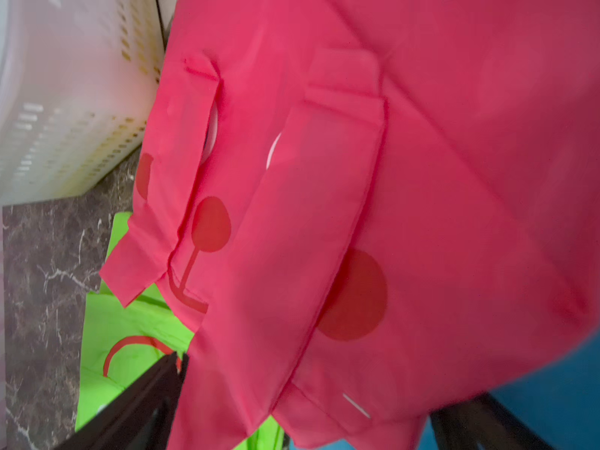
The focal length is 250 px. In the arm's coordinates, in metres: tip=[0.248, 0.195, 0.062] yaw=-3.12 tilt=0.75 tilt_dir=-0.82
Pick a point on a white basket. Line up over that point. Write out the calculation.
White basket: at (76, 85)
Where the gripper would land: (321, 351)
Error right in the picture: about -0.147 m
Error up in the picture: about 0.136 m
Picture right, in the arm's axes = (cos(yaw), sin(yaw)) = (cos(-3.12), sin(-3.12)) = (-1.000, -0.022)
Picture up, in the arm's axes = (-sin(yaw), cos(yaw)) = (0.022, -1.000)
Move = error right * picture right + error up * picture up = -0.147 * (-1.000, -0.022) + 0.136 * (0.022, -1.000) = (0.150, -0.133) m
Target = tip + move = (0.248, 0.195) + (0.150, -0.133) = (0.398, 0.062) m
Length of the move = sqrt(0.150^2 + (-0.133)^2) = 0.200 m
Lined up before moving (within 0.02 m)? 0.200 >= 0.02, so no
